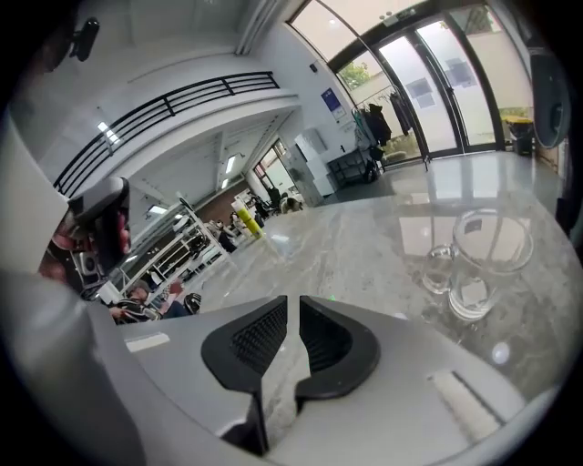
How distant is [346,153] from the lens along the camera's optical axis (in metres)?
2.541

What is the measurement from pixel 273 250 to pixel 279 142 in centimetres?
470.2

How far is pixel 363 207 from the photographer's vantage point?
15.93 inches

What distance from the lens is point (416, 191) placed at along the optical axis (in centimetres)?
136.0

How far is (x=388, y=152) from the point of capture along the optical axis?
233.5 cm

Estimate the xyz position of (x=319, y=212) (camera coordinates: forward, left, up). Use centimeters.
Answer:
(58.8, -10.9, 7.7)

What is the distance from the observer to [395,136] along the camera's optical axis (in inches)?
79.28

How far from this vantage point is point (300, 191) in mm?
4099

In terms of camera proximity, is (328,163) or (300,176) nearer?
(328,163)

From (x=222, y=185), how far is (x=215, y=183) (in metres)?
0.279

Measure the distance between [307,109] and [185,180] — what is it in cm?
371.2

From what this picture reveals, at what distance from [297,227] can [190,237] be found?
2.074m

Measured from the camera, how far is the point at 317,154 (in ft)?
9.478

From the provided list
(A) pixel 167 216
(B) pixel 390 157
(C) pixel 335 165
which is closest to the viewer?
(A) pixel 167 216

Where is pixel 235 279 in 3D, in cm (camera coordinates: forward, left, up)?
(49.2, 22.6, -19.2)

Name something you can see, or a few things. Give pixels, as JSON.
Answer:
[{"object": "small glass", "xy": [438, 269]}]

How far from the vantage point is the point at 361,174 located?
256.2cm

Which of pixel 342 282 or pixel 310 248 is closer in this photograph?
pixel 342 282
